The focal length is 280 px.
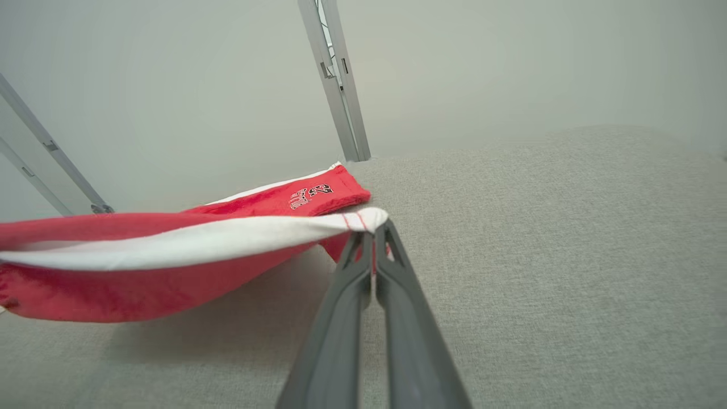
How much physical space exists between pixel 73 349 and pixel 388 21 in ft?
2.41

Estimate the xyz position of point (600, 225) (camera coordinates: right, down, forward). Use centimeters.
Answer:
(21.7, 1.9, 25.4)

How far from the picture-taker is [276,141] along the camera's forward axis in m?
0.80

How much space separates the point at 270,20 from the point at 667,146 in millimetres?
748

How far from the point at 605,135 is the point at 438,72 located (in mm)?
376

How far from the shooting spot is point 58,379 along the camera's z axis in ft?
0.83

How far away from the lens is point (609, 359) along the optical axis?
0.17 m

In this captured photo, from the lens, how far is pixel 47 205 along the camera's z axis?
2.873 feet

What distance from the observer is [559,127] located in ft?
2.26

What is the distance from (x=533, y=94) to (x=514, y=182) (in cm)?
45.3

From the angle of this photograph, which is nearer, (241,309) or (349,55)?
(241,309)

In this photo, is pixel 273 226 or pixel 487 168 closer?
pixel 273 226

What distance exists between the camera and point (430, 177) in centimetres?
38.5

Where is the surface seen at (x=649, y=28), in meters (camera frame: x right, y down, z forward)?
(0.593, -0.367, 0.549)

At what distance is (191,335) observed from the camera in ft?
0.84

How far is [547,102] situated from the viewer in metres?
0.66

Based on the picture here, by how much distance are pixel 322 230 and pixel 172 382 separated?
0.23 meters

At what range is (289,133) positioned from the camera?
785mm

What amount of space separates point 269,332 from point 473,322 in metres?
0.17

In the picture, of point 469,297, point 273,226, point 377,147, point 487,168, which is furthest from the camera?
point 377,147

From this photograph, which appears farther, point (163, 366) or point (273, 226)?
point (163, 366)

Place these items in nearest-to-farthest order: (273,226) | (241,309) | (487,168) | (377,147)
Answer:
(273,226) < (241,309) < (487,168) < (377,147)

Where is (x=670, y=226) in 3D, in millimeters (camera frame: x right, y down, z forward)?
(267, 19, 235)
